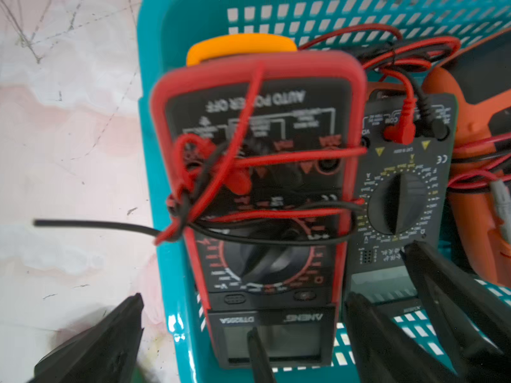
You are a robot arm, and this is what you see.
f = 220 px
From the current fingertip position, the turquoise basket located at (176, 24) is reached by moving 4.1 centimeters left, 11.1 centimeters up and 9.3 centimeters forward.
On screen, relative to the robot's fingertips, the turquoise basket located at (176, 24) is higher.
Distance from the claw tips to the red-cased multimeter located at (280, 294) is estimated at 3.7 centimeters.
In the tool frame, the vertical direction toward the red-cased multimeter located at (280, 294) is down.
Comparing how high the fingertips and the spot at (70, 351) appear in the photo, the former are higher.
